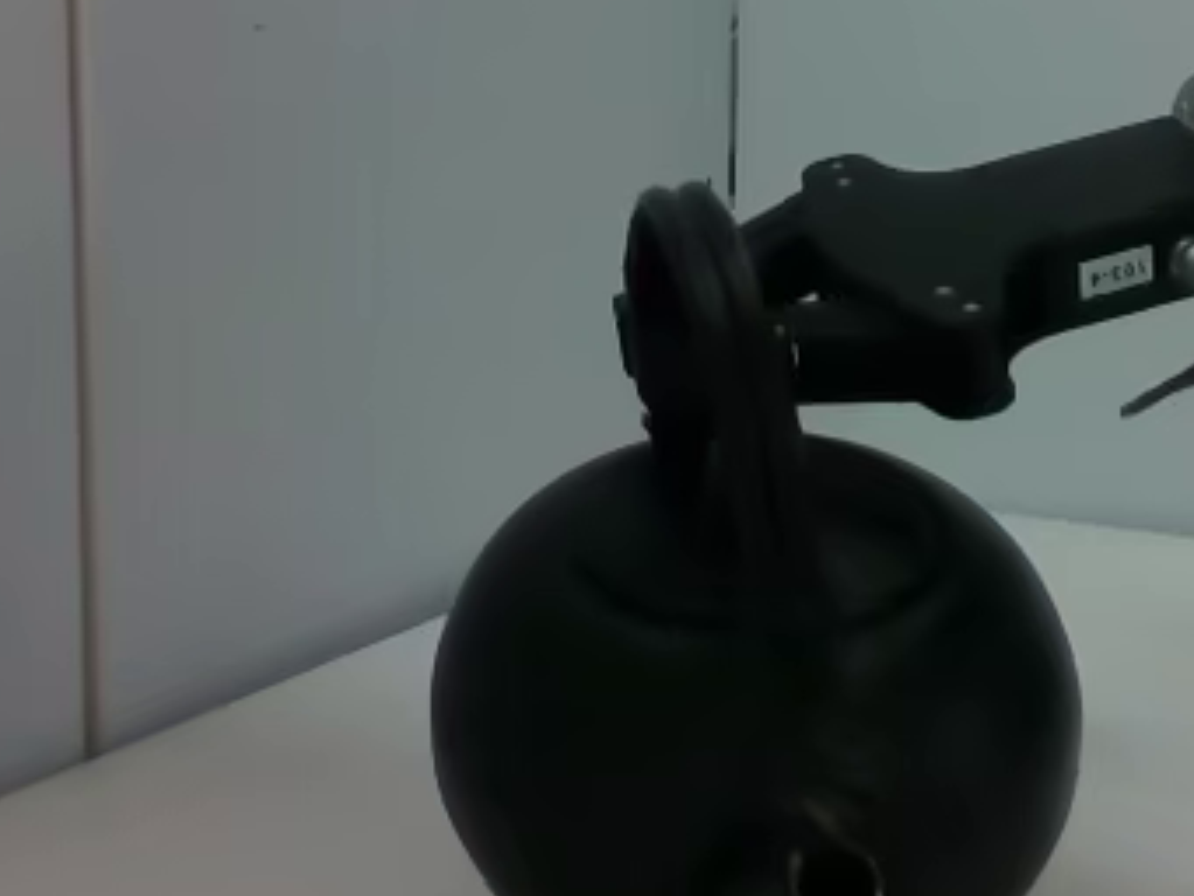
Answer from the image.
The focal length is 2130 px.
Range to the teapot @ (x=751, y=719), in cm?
about 37.5 centimetres
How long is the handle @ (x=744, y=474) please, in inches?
about 3.2 inches
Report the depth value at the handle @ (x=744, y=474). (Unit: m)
about 0.385 metres
